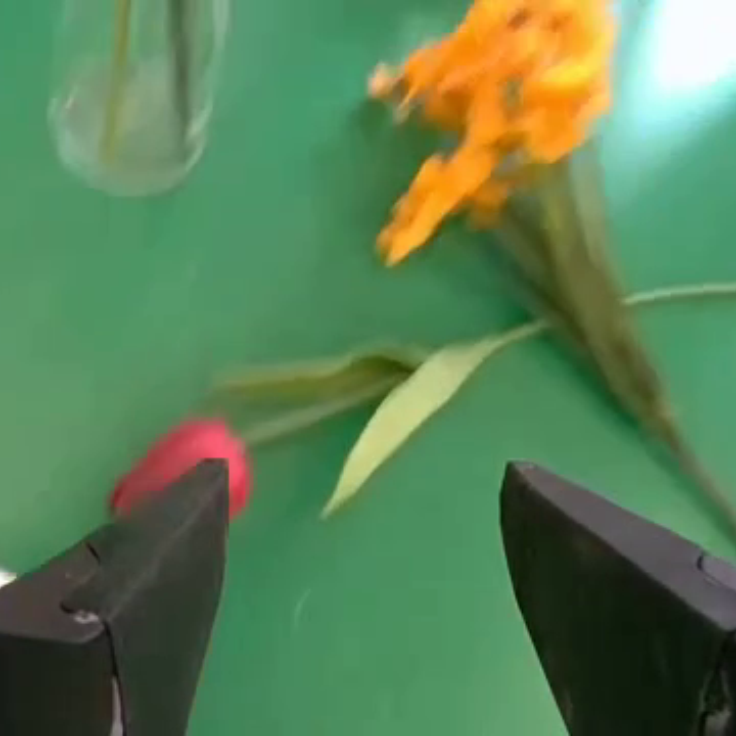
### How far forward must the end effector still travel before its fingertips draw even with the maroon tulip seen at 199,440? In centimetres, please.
10.2 cm

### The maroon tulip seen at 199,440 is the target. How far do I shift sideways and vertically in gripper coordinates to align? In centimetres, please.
Left 3.9 cm, down 4.0 cm

